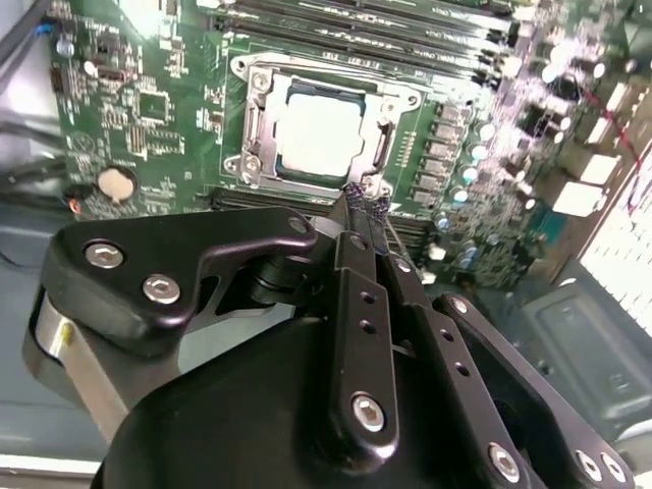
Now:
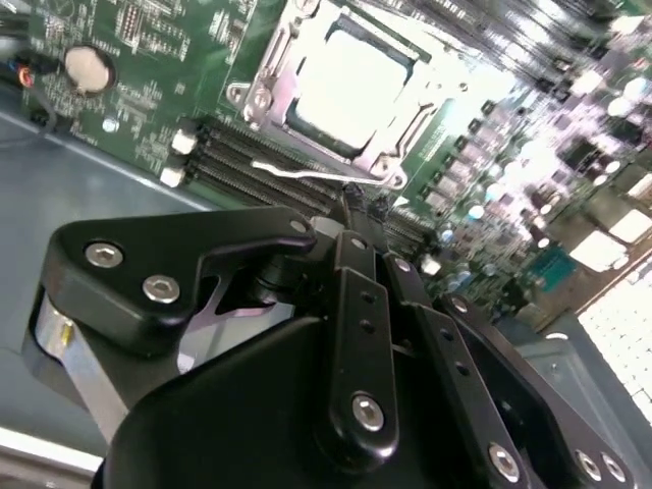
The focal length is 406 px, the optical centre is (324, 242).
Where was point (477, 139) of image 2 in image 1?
[439, 137]
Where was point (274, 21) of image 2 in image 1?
[243, 102]
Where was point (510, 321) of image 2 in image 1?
[526, 279]
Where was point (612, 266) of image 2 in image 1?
[595, 208]
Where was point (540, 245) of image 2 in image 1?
[527, 206]
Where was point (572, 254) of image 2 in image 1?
[554, 208]
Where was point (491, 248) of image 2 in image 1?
[488, 220]
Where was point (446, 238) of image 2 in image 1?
[444, 225]
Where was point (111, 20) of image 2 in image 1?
[122, 143]
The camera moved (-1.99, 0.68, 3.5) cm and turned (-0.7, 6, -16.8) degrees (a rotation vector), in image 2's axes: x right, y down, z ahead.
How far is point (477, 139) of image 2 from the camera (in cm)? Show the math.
In image 1: (439, 137)
Lens distortion: small
With the camera's turn undone = (439, 137) rotated by (0.7, -6, 16.8) degrees = (420, 165)
Disparity in x = 420 - 477 = -57 px
Pixels from centre = 420 - 324 = 96 px
Depth = (focal length * move right - pixels from centre * move ahead) / disparity = (406 * (-1.99) - 96 * 3.5) / (-57) = (-807.94 - 336) / (-57) = -1143.94 / (-57) = 20.1 cm
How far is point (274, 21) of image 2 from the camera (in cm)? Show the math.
In image 1: (243, 102)
Lens distortion: small
With the camera's turn undone = (243, 102) rotated by (0.7, -6, 16.8) degrees = (244, 69)
Disparity in y = 69 - 21 = 48 px
Pixels from centre = 69 - 242 = -173 px
Depth = (focal length * move down - pixels from centre * move ahead) / disparity = (406 * 0.68 - (-173) * 3.5) / 48 = (276.08 - (-605.5)) / 48 = 881.58 / 48 = 18.4 cm
